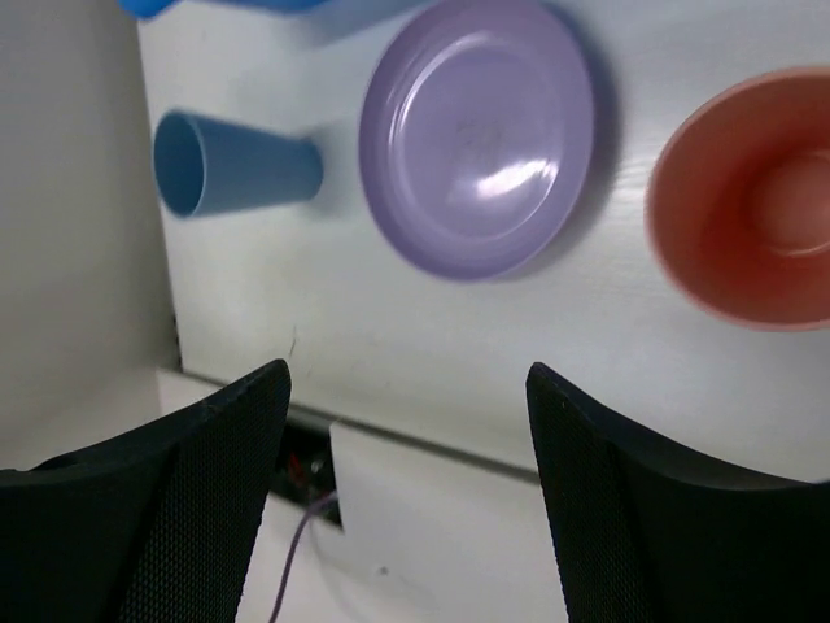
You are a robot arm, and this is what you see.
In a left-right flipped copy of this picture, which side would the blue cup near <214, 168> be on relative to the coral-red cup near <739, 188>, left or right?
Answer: right
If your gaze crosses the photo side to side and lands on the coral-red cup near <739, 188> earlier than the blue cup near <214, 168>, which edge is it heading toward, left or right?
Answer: left
